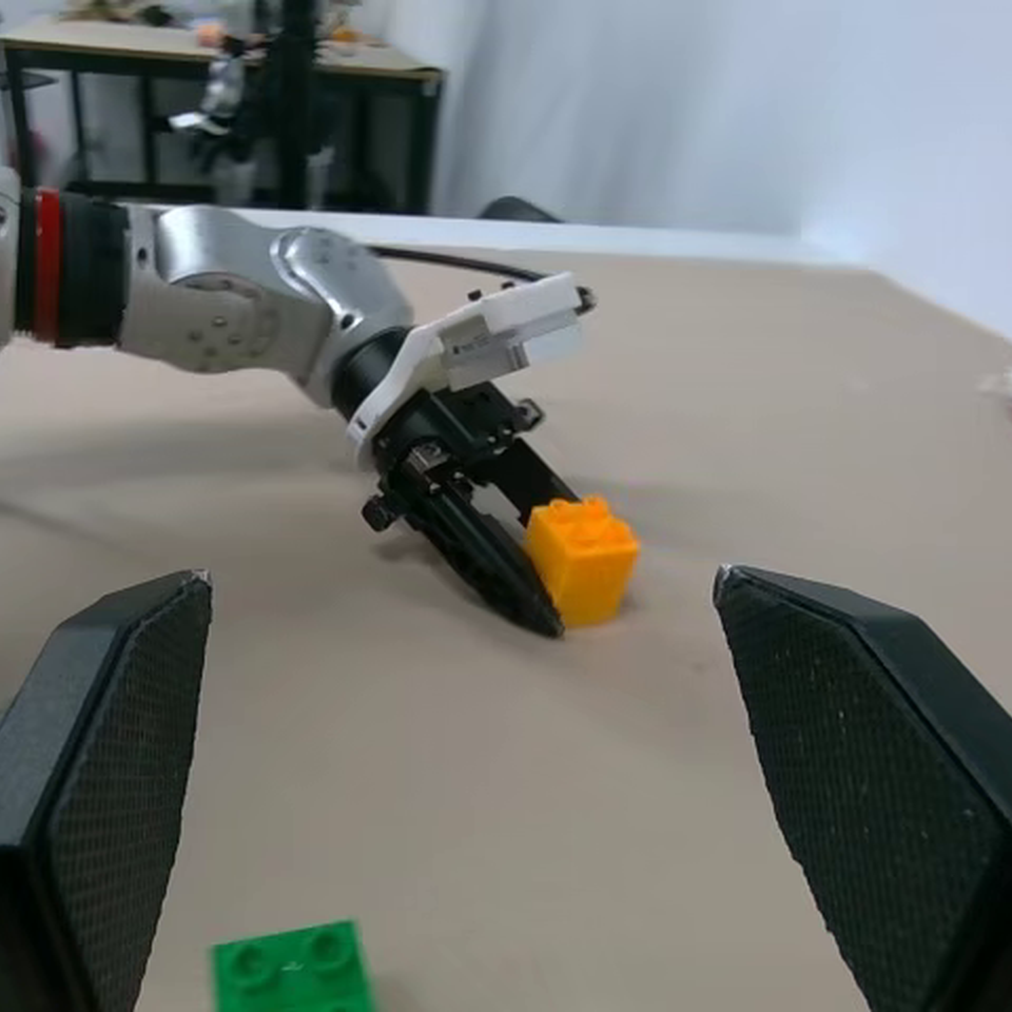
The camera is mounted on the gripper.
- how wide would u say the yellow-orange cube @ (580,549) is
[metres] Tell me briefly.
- A gripper closing on the yellow-orange cube @ (580,549) needs an opening of about 0.039 metres.
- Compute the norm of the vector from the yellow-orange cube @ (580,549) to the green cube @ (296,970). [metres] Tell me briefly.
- Measured point to point, the yellow-orange cube @ (580,549) and the green cube @ (296,970) are 0.192 metres apart.
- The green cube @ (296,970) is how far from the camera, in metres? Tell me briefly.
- In this image, the depth of the green cube @ (296,970) is roughly 0.180 metres.
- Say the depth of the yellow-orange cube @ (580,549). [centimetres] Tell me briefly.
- In this image, the depth of the yellow-orange cube @ (580,549) is roughly 32.4 centimetres.
